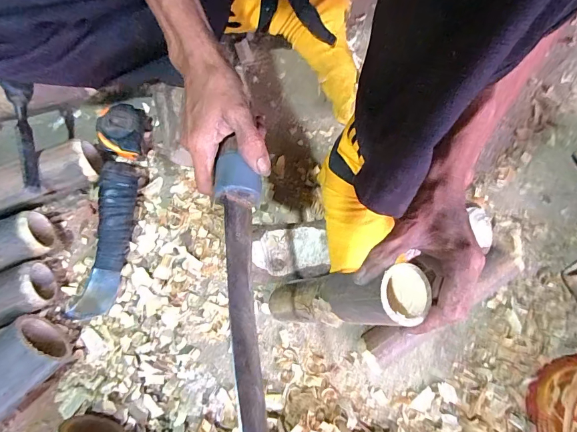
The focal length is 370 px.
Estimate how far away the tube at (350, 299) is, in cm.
37.3
